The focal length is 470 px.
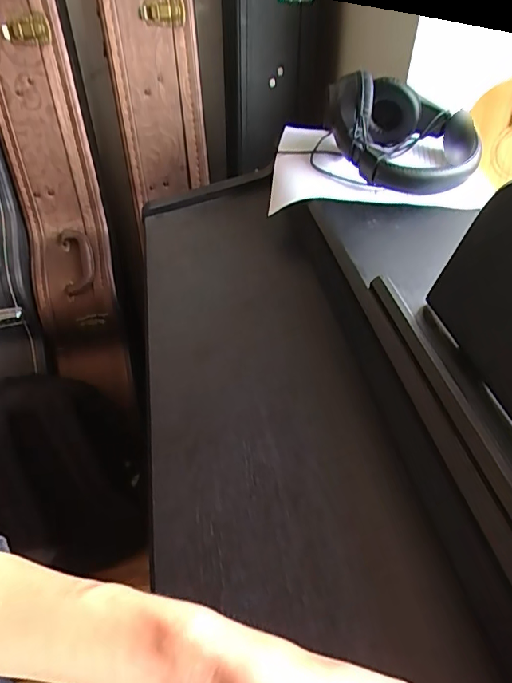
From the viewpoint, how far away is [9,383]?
2.953 ft

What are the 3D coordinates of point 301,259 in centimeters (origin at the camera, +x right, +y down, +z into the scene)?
(5.1, -9.1, 52.2)

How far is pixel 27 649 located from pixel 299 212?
0.478 m

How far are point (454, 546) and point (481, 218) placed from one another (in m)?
0.236

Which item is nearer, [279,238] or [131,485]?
[279,238]

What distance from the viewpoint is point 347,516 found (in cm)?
33.0

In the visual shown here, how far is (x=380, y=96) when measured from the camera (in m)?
0.611

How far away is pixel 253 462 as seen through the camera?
1.246ft

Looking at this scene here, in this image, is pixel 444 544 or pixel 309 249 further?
pixel 309 249

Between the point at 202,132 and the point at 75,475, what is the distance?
0.758 m

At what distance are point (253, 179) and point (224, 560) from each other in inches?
20.98

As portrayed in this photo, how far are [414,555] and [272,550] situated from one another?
0.093 meters

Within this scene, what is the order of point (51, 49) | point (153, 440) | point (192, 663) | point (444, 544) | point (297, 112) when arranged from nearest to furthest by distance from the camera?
1. point (192, 663)
2. point (444, 544)
3. point (153, 440)
4. point (51, 49)
5. point (297, 112)

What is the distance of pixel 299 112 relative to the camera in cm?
105.1

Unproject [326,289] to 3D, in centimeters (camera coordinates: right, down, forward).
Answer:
(7.1, -5.2, 47.2)

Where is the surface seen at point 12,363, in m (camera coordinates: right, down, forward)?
(-0.491, 0.044, 0.951)

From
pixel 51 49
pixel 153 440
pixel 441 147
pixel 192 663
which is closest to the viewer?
pixel 192 663

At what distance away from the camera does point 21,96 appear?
882 millimetres

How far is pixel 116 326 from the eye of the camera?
98.1 centimetres

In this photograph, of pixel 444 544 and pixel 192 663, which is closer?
pixel 192 663

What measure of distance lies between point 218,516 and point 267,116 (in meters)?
0.955

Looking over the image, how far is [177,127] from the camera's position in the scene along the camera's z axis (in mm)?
973

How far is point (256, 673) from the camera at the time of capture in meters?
0.201
